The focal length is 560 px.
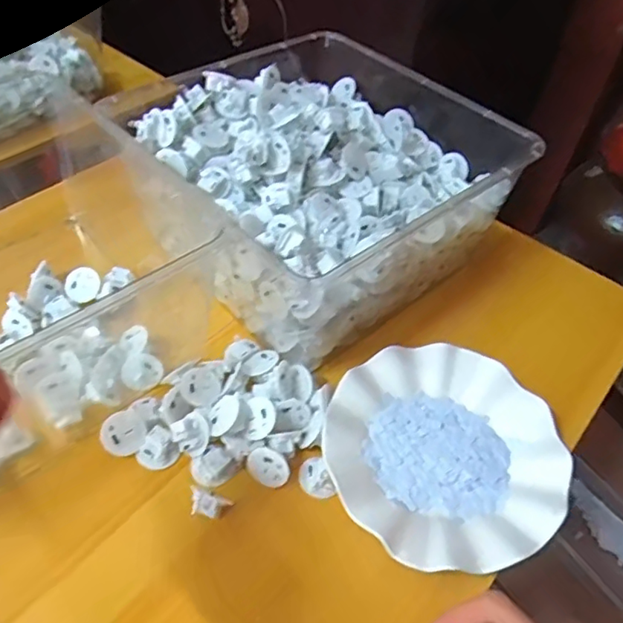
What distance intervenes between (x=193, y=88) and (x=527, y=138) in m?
0.317

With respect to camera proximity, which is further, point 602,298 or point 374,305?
point 602,298

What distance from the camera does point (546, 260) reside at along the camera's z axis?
61.6 centimetres

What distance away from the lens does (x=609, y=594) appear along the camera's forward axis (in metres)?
0.840

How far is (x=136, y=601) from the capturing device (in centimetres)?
37.1

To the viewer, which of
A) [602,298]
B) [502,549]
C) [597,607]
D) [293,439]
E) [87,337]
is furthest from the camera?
[597,607]

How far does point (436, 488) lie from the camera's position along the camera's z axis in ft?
1.395

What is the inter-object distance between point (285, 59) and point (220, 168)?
232mm

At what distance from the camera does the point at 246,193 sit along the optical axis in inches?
20.90

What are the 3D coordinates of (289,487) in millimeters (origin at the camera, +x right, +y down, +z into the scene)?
(-16, 131, 422)

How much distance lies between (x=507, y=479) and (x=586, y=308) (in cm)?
23.7

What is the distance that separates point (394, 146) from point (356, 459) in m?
0.323

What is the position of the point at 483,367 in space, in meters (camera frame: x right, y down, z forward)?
(0.149, 0.049, 0.489)

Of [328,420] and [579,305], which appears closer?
[328,420]

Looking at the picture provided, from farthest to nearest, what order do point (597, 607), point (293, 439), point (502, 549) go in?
point (597, 607)
point (293, 439)
point (502, 549)

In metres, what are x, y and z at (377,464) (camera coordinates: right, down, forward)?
(0.051, 0.117, 0.434)

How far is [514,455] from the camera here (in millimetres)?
444

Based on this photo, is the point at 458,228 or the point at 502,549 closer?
the point at 502,549

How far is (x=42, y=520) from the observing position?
1.299 ft

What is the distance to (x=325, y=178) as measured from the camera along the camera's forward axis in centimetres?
53.8

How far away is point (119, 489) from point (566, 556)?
73.9cm

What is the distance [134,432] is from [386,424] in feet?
0.649

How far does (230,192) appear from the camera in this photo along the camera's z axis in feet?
1.720
